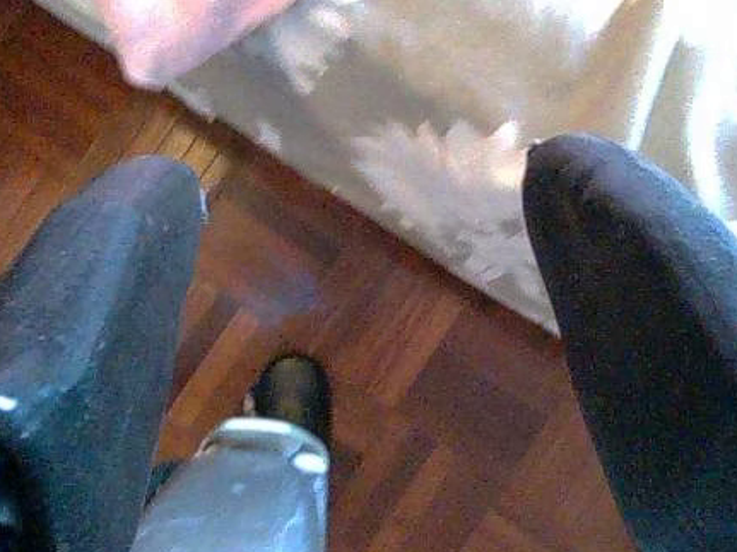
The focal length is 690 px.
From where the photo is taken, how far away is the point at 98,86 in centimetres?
63.0

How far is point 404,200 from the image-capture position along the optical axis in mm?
379

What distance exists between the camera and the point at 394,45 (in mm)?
265

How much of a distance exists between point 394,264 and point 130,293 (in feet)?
1.95

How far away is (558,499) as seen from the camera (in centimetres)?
68.1

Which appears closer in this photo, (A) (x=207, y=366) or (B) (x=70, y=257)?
(B) (x=70, y=257)

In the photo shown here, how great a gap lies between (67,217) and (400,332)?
60.0 centimetres

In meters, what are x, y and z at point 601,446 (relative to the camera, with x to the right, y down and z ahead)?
(0.028, 0.021, 0.085)

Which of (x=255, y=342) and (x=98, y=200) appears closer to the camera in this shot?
(x=98, y=200)

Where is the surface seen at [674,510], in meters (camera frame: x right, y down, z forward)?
(0.030, 0.023, 0.070)

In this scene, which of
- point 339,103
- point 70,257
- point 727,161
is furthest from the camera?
point 339,103

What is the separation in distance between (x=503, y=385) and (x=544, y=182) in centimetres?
59.8

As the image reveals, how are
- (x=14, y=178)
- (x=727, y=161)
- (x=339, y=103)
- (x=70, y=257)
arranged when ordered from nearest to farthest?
(x=70, y=257)
(x=727, y=161)
(x=339, y=103)
(x=14, y=178)

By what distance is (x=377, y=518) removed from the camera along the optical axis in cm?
67.6

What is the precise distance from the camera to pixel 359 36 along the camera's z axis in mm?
267

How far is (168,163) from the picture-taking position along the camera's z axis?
0.09m

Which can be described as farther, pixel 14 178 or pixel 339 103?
pixel 14 178

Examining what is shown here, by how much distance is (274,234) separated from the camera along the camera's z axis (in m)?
0.65

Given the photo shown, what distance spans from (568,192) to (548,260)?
0.043 ft

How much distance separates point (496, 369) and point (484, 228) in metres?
0.34

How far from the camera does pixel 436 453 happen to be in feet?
2.21

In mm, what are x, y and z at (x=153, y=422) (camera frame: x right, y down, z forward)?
(-25, 17, 79)
